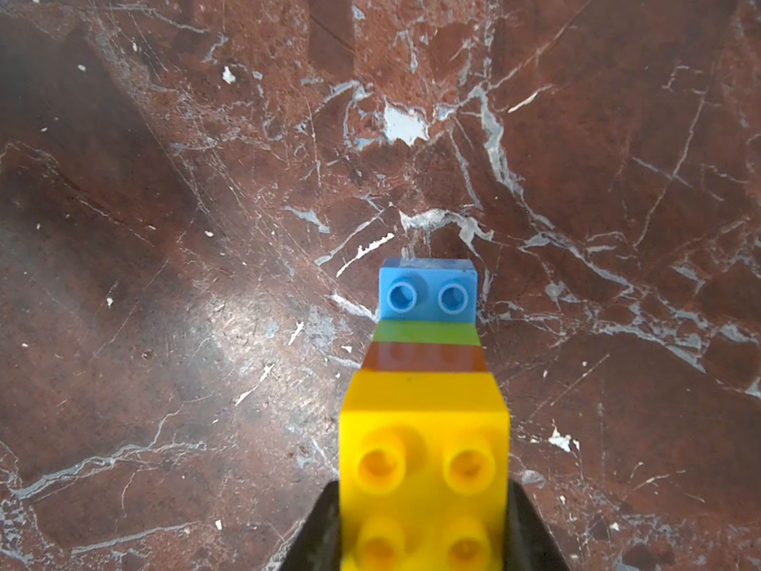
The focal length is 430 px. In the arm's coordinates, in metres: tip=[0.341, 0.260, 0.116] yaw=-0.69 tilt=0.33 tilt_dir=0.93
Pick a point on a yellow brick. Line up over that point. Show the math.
Yellow brick: at (420, 419)
Going straight down, the gripper lands at: (421, 500)
Gap right in the image ≈ 0.000 m
Gap up in the image ≈ 0.023 m
Image right, in the arm's axes = (cos(yaw), sin(yaw)) = (cos(-0.69), sin(-0.69)) = (0.771, -0.637)
Image up, in the arm's axes = (-sin(yaw), cos(yaw)) = (0.637, 0.771)
Move = gap right * image right + gap up * image up = 0.000 * (0.771, -0.637) + 0.023 * (0.637, 0.771) = (0.015, 0.018) m
Goal = tip + move = (0.341, 0.260) + (0.015, 0.018) = (0.356, 0.278) m
Length of the move = sqrt(0.015^2 + 0.018^2) = 0.023 m
Lined up before the move (within 0.02 m)? 0.023 >= 0.02, so no
